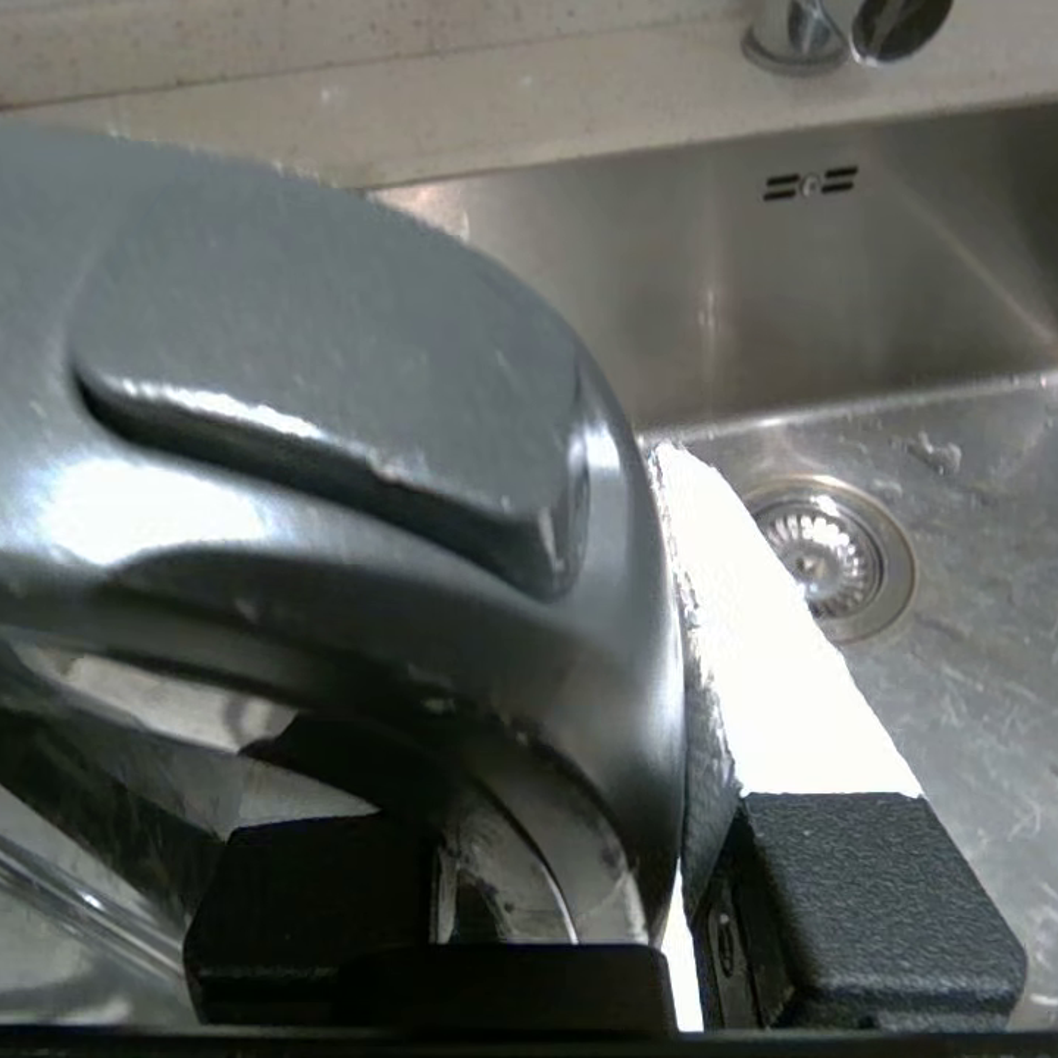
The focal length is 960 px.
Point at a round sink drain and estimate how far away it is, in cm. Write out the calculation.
Location: (835, 538)
Opposite edges: (799, 479), (888, 623)
Span in pixels = sqrt((888 - 799)^2 + (623 - 479)^2) = 169 px
True span ≈ 10.4 cm
Depth = focal length * true span / span in pixels = 960 * 10.4 / 169 = 59.1 cm
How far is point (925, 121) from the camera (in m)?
0.47
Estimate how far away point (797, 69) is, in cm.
47.4
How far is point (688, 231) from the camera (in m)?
0.51
